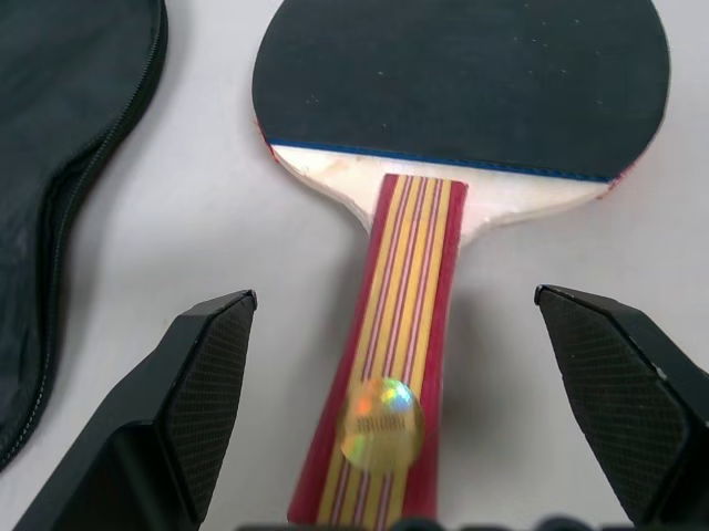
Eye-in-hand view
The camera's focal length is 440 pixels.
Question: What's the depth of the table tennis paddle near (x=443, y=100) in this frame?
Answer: Depth: 15.6 centimeters.

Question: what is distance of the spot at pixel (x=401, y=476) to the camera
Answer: About 9.6 centimeters from the camera.

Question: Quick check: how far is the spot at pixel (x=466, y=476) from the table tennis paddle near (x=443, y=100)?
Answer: Estimated: 12.4 centimeters.

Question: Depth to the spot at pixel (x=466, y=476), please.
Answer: Estimated at 11.3 centimeters.

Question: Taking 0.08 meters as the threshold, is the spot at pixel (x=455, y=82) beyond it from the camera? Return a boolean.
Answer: true

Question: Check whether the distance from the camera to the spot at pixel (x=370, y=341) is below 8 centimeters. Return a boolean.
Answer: false

